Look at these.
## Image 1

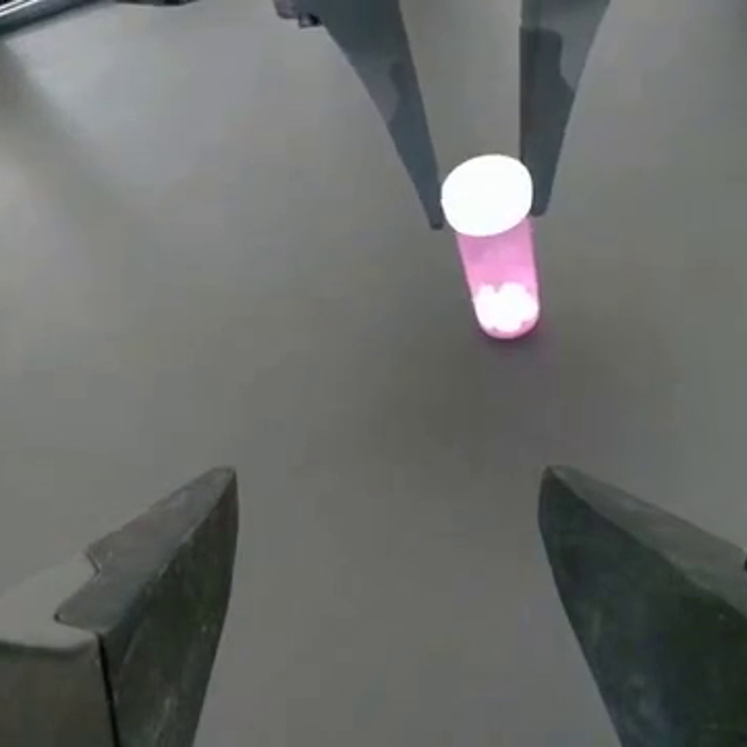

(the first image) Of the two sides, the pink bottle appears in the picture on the right.
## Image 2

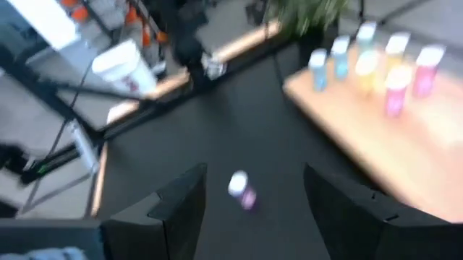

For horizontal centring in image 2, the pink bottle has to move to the left.
